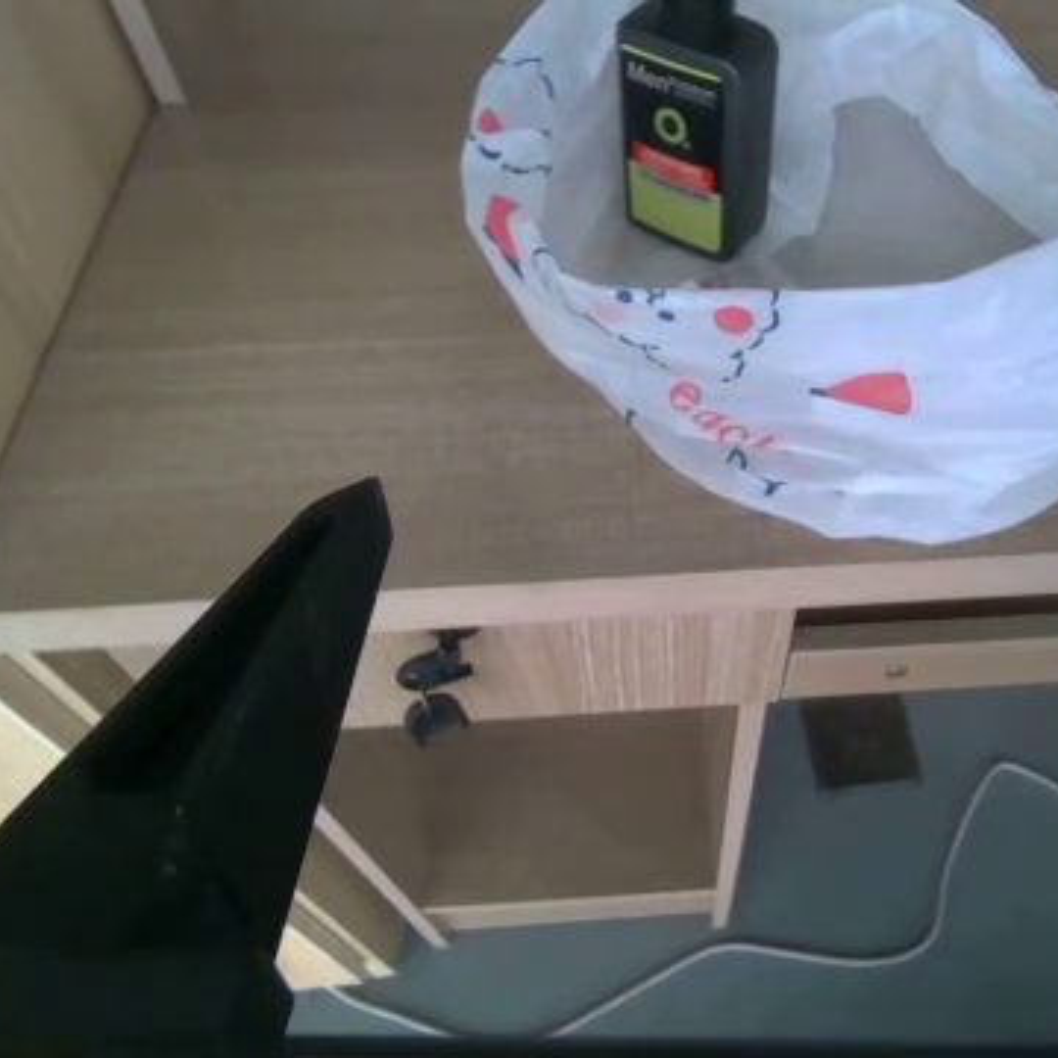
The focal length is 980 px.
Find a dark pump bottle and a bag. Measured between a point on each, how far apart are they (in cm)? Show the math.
Dark pump bottle: at (700, 57), depth ≈ 37.8 cm
Bag: at (883, 377), depth ≈ 28.8 cm
Offset in the image plane ≈ 15.4 cm
Depth offset = 37.8 − 28.8 = 9.0 cm
Distance = √(offset in the image plane² + depth offset²) = √(15.4² + 9.0²) = 17.8 cm
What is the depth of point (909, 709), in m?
1.120
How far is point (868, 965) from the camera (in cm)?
97.4
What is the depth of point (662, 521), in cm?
37.6
